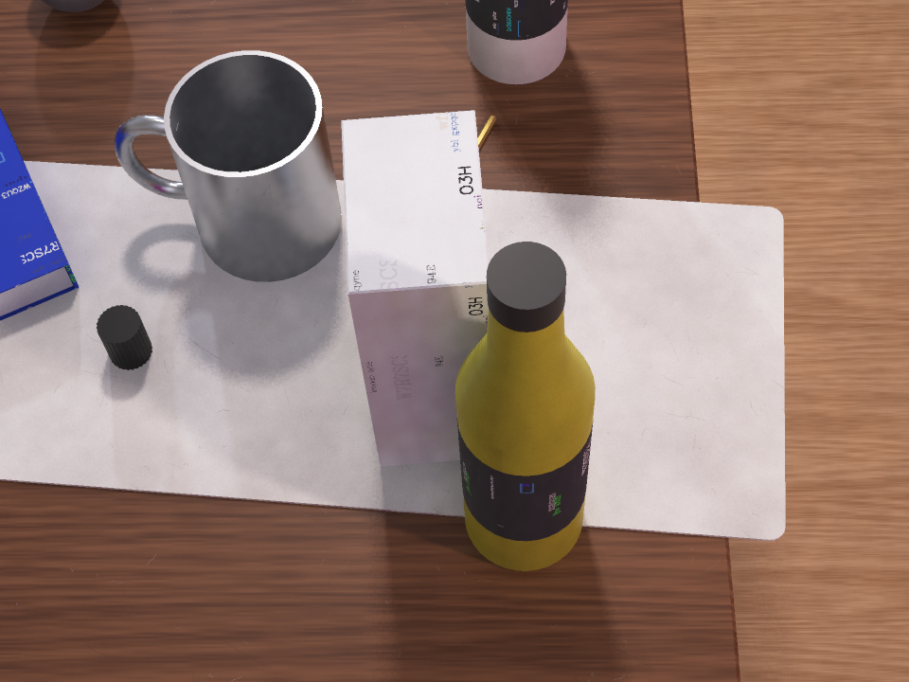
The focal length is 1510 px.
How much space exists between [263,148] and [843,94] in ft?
3.374

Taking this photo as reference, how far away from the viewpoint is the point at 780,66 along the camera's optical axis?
5.705 feet

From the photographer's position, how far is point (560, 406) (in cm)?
62.2

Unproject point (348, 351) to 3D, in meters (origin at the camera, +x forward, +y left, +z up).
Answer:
(0.818, 0.057, -0.006)

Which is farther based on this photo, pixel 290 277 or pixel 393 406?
pixel 290 277

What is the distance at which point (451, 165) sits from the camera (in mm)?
663

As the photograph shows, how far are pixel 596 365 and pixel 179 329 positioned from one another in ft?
0.748

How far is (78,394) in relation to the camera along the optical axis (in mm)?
811

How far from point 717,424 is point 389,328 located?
21.5 cm

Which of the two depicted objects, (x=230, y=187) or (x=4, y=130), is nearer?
(x=230, y=187)

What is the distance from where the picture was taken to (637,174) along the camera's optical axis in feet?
2.856

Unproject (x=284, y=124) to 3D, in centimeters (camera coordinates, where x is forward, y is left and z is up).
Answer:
(84.2, 9.4, 12.0)

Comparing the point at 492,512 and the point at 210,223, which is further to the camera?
the point at 210,223

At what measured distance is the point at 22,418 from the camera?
2.643 feet

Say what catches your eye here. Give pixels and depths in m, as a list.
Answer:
- box [415, 273]: 0.636 m
- bottle [525, 417]: 0.620 m

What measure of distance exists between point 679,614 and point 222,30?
455 millimetres

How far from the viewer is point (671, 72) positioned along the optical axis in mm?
906

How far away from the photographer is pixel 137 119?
79.2 centimetres
